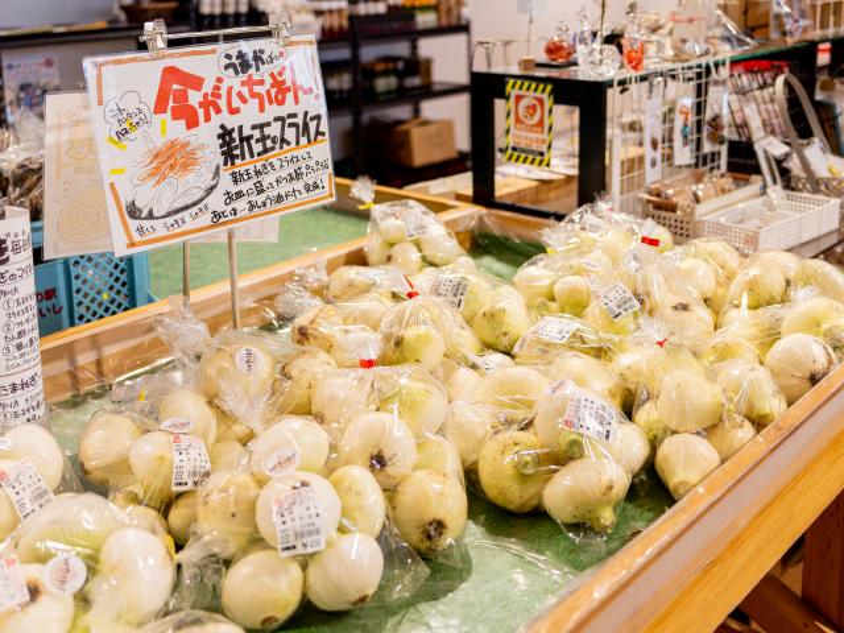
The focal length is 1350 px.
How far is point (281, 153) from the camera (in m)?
2.069
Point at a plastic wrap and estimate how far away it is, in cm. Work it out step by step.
Location: (409, 238)
Endpoints: (369, 227), (464, 253)
Size in pixels = √((464 − 369)² + (253 − 227)²) = 98 px
Real size ≈ 17.9 cm
Depth = focal length × real size / size in pixels = 1350 × 17.9 / 98 = 246.6 cm
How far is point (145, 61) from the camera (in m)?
1.924
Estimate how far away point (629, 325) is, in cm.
206.4
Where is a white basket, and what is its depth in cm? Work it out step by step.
Location: (700, 211)
Endpoints: (645, 216), (761, 191)
Size in pixels = √((761 − 645)² + (216 − 191)²) = 119 px
Real size ≈ 24.1 cm
Depth = focal length × real size / size in pixels = 1350 × 24.1 / 119 = 273.4 cm
